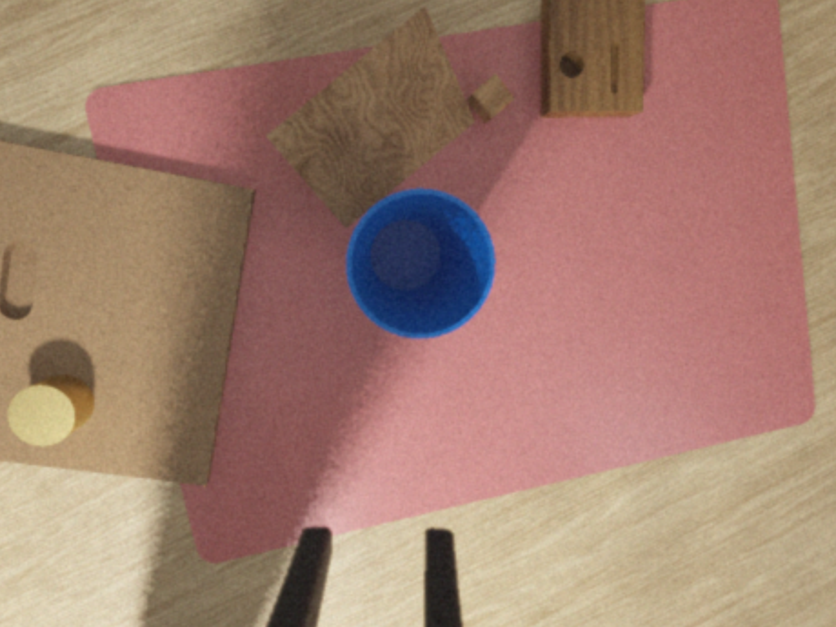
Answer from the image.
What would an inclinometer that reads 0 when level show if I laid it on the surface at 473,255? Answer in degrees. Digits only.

83

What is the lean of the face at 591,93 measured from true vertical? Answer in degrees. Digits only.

90

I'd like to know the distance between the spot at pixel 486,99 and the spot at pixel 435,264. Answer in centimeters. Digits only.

12

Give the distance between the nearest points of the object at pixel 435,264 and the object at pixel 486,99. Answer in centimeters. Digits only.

8

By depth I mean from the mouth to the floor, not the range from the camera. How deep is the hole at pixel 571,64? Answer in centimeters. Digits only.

2

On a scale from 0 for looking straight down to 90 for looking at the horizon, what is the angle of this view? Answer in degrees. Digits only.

11

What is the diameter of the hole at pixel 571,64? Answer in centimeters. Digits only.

2

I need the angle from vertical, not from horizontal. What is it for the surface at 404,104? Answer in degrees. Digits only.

48

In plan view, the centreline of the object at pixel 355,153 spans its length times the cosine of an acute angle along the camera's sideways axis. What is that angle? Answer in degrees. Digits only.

39

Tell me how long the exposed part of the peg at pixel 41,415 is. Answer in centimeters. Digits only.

3

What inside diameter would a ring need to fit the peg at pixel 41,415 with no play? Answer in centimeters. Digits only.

4

